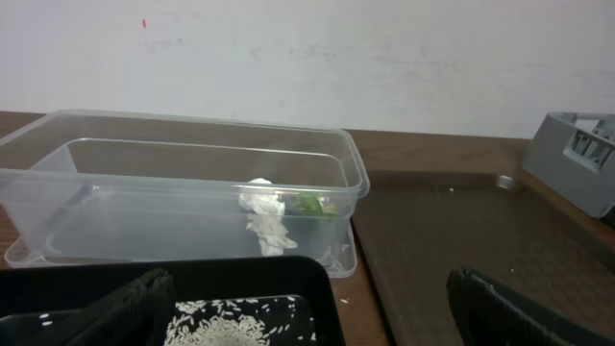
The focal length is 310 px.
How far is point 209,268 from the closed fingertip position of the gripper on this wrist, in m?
0.182

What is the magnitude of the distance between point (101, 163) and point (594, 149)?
0.656 m

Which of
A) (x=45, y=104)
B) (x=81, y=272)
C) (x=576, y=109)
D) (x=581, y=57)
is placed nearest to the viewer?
(x=81, y=272)

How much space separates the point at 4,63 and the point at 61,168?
0.350 meters

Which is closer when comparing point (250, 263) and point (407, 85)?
point (250, 263)

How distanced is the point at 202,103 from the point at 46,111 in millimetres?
274

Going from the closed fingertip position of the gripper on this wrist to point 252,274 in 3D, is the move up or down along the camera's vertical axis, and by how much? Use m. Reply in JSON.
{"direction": "down", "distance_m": 0.051}

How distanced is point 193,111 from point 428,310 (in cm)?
49.5

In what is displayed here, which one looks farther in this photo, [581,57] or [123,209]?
[581,57]

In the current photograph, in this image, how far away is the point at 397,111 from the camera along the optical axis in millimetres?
613

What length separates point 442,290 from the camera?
0.987 ft

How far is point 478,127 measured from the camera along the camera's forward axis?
649mm

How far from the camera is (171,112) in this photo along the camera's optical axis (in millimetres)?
570

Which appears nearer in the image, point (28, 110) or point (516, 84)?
point (28, 110)

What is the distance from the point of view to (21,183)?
0.229 m

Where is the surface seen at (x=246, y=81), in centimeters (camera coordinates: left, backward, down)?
(11.3, -55.6, -16.4)

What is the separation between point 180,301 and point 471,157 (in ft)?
1.732

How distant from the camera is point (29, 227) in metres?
0.260

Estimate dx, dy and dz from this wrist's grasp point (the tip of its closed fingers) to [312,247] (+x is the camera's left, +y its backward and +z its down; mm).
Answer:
(-4, -201, 37)

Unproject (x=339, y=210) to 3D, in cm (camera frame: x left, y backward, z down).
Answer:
(-2.5, -26.8, 3.2)

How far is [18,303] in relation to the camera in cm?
23.4

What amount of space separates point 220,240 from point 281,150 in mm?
132

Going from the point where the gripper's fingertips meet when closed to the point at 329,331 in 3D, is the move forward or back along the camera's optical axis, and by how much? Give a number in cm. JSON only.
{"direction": "forward", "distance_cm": 13.8}

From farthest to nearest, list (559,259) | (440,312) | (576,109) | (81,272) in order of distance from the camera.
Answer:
(576,109) → (559,259) → (440,312) → (81,272)

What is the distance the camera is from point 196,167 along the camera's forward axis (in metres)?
0.373

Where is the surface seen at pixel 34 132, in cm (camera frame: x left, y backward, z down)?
(25.7, -28.7, -3.8)

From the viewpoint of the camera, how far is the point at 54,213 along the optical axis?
25.2 cm
